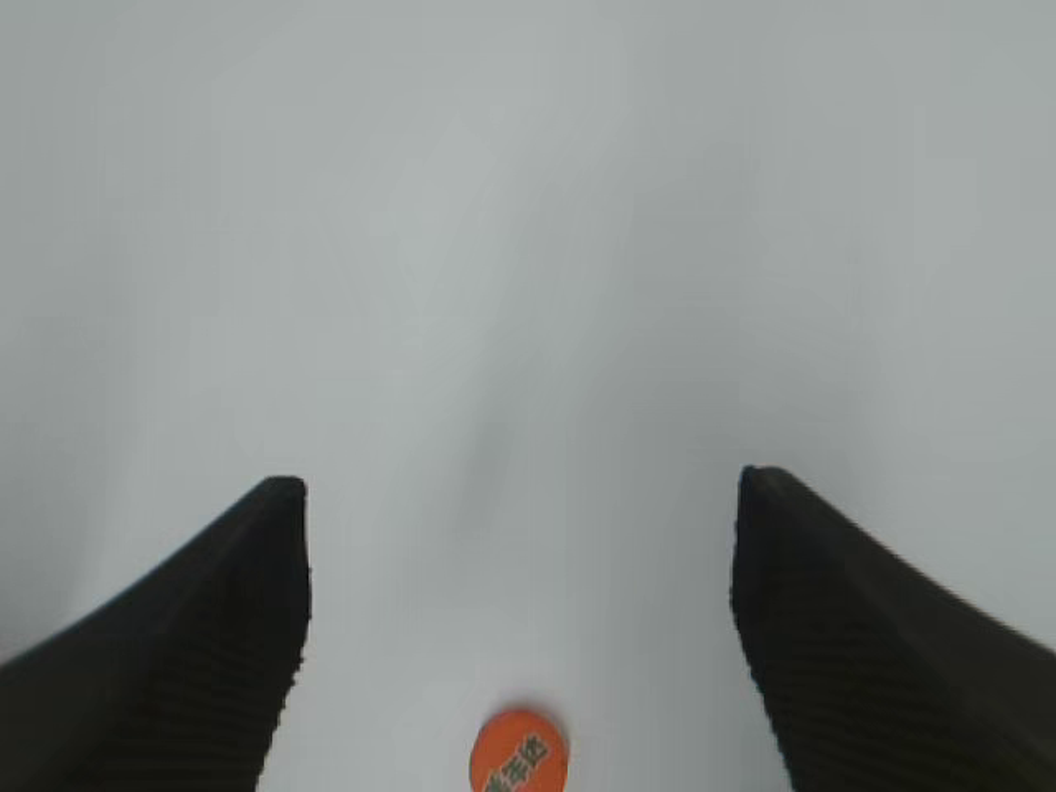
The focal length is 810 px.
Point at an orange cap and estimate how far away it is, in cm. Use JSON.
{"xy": [518, 751], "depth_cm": 23.2}
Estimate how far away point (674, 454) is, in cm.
25.7
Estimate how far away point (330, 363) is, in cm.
27.0
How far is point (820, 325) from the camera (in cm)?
26.6
